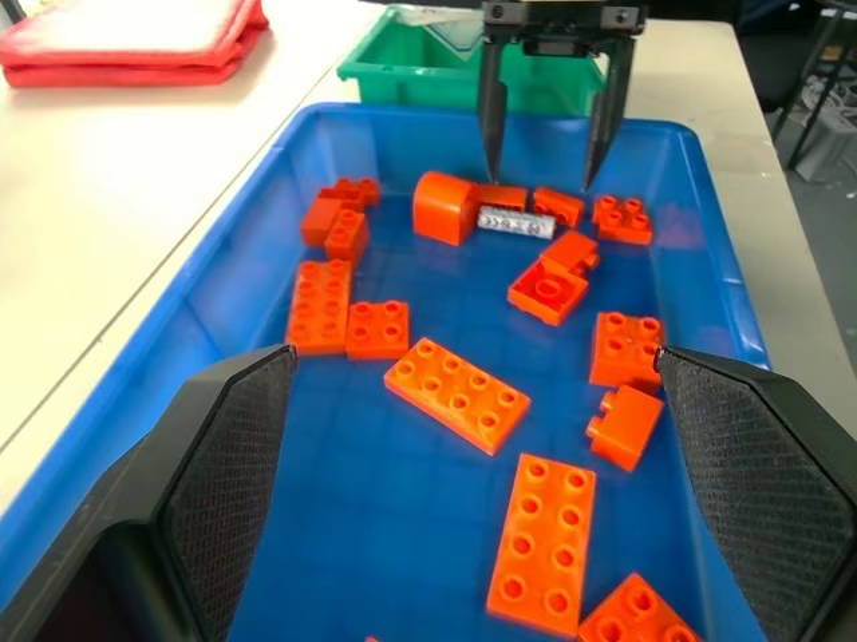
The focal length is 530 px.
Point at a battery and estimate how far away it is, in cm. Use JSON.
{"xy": [516, 225], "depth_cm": 30.5}
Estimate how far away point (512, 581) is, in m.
0.176
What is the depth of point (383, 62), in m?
0.370
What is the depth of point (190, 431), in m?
0.065
